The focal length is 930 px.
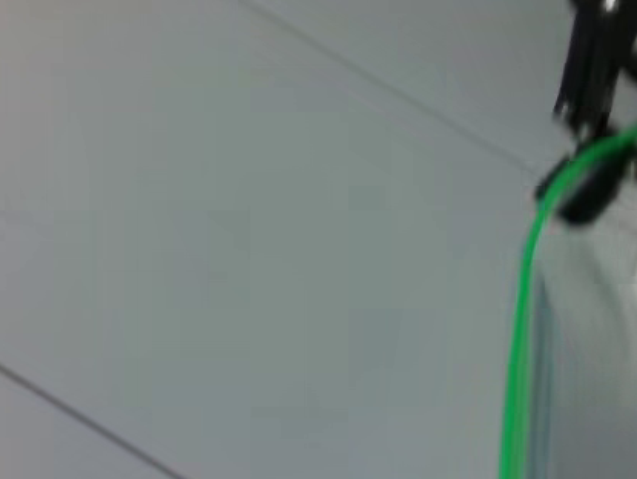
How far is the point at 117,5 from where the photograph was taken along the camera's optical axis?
665 mm

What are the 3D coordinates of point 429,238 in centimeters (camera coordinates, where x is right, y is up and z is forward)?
(7.4, 0.0, 64.0)

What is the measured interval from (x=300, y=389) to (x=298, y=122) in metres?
0.212

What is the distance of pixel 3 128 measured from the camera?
0.565 m

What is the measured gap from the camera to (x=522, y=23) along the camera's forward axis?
83.4 centimetres

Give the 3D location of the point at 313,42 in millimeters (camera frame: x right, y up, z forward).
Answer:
(-4, 149, 720)

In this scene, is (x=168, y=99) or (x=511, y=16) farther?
(x=511, y=16)

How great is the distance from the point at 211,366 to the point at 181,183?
131 millimetres

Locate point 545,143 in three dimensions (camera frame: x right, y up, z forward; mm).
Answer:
(175, 74, 750)

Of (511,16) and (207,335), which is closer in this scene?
(207,335)

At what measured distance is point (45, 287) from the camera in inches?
20.09

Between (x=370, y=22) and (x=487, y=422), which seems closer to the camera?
(x=487, y=422)

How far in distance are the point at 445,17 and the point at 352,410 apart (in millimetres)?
396

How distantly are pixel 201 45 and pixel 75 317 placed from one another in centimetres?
25.1

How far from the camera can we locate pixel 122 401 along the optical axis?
0.486 metres

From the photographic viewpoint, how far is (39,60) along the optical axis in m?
0.608

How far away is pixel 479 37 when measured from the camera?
2.627 ft

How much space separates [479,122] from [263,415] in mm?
329

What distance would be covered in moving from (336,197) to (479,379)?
152mm

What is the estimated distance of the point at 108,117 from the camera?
600mm

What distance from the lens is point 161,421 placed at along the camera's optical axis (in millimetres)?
488
